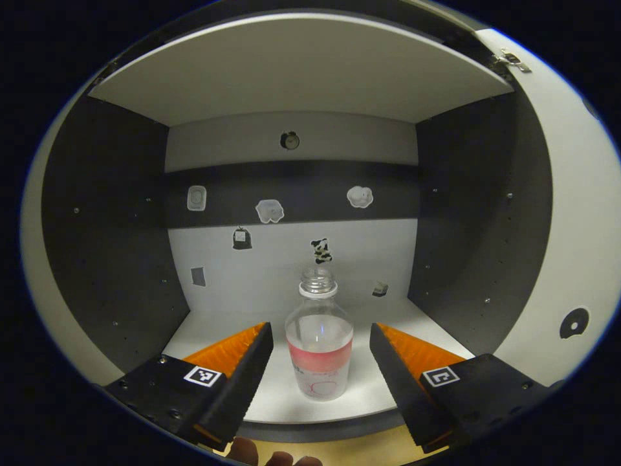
Query: Please tell me the depth of the spot at pixel (446,320) as seen from the camera. Report lengths in centimetres. Leave out the unit.
Result: 27.1
Query: closer one? the spot at pixel (339,270) / the spot at pixel (158,247)
Result: spot at pixel (158,247)
Query: How far back from the lens is the spot at pixel (183,290)? Report lengths in centimetres. Leave out the unit.
Result: 35.7
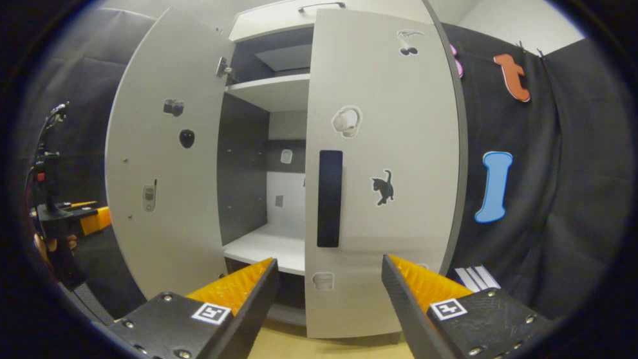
Query: Please tell me the depth of the spot at pixel (396,239) as seen from the camera. Report lengths in centimetres. Leave out the unit.
Result: 32.5
Query: How far back from the lens is the spot at pixel (222,78)? Report lengths in centimetres. Leave out the unit.
Result: 38.7
